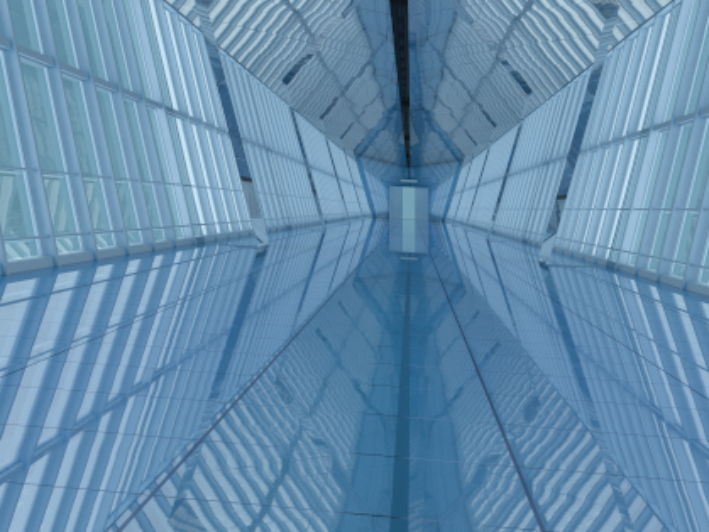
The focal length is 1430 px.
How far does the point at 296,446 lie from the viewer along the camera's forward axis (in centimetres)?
523

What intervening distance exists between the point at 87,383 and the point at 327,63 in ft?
93.6

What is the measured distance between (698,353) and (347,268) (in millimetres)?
9636

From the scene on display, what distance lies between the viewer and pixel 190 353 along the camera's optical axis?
7909 mm

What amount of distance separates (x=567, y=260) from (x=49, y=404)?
2055cm

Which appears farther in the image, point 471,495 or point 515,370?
point 515,370

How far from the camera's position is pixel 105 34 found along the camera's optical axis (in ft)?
70.3

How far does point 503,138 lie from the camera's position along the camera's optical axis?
63785mm

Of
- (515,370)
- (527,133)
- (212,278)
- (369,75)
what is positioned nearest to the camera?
(515,370)

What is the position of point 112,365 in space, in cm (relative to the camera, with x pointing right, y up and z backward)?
(-112, -44, -715)

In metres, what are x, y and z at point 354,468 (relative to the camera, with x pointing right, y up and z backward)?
(-0.01, -0.57, -4.90)

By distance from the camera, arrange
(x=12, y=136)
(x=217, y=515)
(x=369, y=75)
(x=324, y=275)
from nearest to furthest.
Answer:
(x=217, y=515) → (x=324, y=275) → (x=12, y=136) → (x=369, y=75)

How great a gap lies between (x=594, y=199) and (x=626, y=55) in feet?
8.02

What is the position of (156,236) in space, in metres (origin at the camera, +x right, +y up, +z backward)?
(-4.54, 0.58, -34.95)

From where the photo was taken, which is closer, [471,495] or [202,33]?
[471,495]

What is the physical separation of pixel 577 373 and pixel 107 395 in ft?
9.81

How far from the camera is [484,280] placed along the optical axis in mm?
18390

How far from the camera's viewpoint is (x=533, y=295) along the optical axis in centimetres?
1563

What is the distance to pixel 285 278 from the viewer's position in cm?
1592

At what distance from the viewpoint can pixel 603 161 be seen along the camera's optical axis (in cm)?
2570

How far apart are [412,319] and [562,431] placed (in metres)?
5.25

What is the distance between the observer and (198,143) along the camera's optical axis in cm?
2594

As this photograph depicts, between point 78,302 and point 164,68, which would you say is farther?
point 164,68
